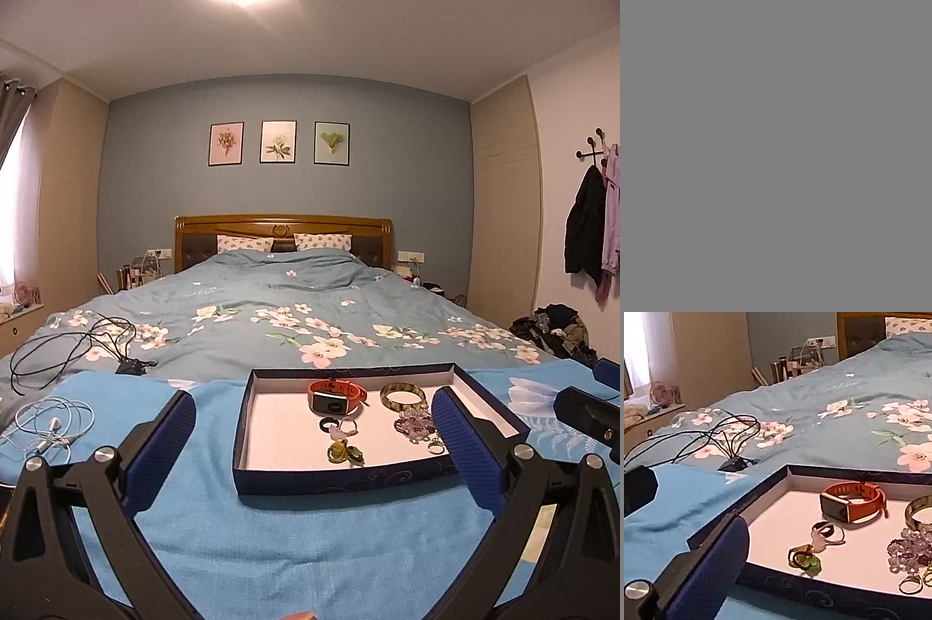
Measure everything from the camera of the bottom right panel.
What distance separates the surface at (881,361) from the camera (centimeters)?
171.2 cm.
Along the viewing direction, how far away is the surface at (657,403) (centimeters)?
264.8 cm.
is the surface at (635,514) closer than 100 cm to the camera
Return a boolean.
True
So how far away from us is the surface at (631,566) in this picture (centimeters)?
35.8 cm.
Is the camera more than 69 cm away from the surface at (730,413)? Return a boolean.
True
